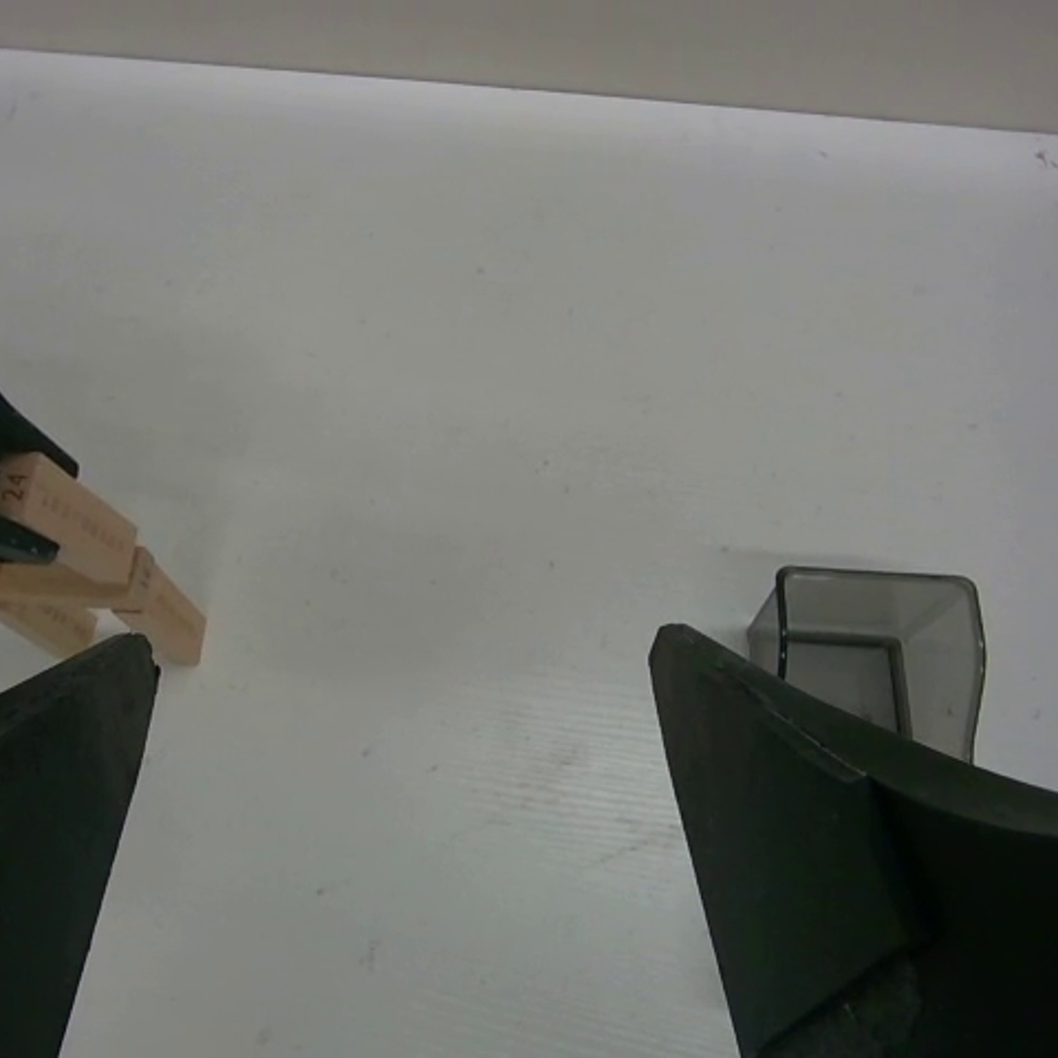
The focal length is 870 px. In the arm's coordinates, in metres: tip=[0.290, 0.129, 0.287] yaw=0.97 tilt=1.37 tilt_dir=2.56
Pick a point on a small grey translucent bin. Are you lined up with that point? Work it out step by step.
Small grey translucent bin: at (884, 649)
Spot straight below the gripper: (471, 866)
Offset right in the image ≈ 0.198 m
Offset up in the image ≈ 0.092 m
Image right, in the arm's axes = (cos(yaw), sin(yaw)) = (cos(0.97), sin(0.97)) = (0.565, 0.825)
Image up, in the arm's axes = (-sin(yaw), cos(yaw)) = (-0.825, 0.565)
Move = offset right × image right + offset up × image up = 0.198 × (0.565, 0.825) + 0.092 × (-0.825, 0.565) = (0.036, 0.215) m
Target = tip + move = (0.290, 0.129) + (0.036, 0.215) = (0.326, 0.344) m
Distance to move = √(0.036² + 0.215²) = 0.218 m
Lined up (within 0.02 m)? 0.218 ≥ 0.02, so no
